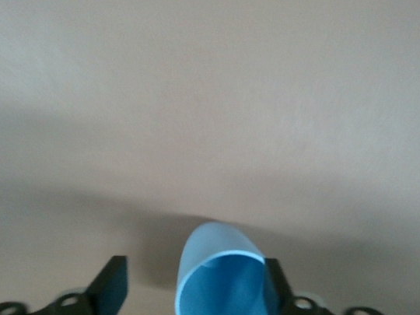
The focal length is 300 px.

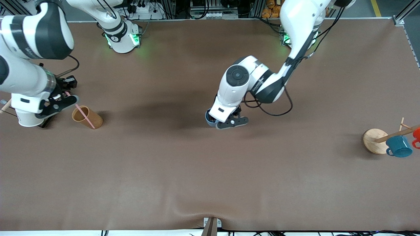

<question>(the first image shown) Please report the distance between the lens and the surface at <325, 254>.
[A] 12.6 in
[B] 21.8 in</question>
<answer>A</answer>
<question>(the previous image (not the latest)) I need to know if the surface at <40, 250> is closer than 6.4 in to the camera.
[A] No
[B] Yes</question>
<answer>A</answer>
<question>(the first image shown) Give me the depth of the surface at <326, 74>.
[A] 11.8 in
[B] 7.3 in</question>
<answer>A</answer>
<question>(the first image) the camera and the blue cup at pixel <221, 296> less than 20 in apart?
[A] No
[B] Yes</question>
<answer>B</answer>
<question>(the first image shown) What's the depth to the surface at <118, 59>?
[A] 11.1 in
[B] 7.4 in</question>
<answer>A</answer>
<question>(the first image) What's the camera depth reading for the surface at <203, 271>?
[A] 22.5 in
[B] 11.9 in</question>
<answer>B</answer>
